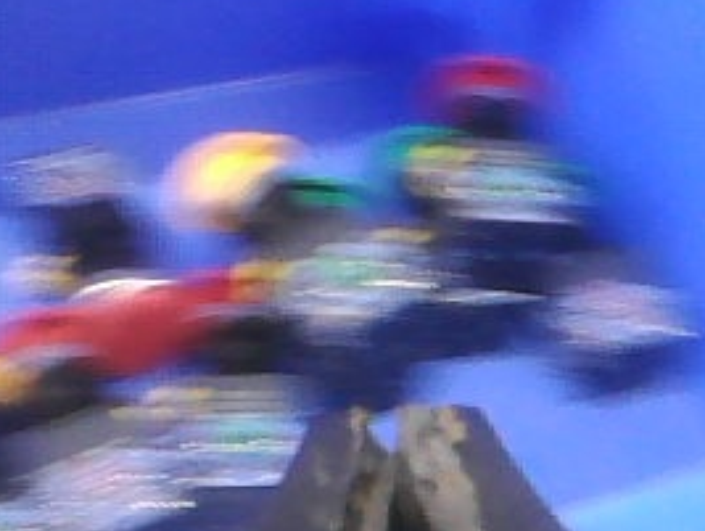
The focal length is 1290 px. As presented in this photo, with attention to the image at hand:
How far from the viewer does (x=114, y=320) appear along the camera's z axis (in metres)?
0.385

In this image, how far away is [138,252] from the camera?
408 millimetres

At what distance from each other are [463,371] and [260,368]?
0.072 m

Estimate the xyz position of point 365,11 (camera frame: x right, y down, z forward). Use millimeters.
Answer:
(5, -101, 512)

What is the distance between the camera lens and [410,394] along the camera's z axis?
16.15 inches

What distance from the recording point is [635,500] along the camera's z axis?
0.200 metres

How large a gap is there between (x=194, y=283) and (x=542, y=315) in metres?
0.112

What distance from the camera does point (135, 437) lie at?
358 mm

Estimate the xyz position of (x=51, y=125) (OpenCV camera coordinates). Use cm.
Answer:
(-11.1, -5.2, 48.1)

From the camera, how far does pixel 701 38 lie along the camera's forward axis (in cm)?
37.0

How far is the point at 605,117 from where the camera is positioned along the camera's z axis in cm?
42.8

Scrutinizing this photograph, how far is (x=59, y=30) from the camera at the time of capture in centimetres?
46.0

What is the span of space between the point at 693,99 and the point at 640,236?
2.40 inches

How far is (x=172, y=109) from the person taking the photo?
497 mm

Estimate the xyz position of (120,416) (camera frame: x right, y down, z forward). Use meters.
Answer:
(-0.064, 0.041, 0.363)

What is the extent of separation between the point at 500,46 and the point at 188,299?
0.555 ft

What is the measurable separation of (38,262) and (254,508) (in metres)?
0.114

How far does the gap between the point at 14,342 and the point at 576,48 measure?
206mm
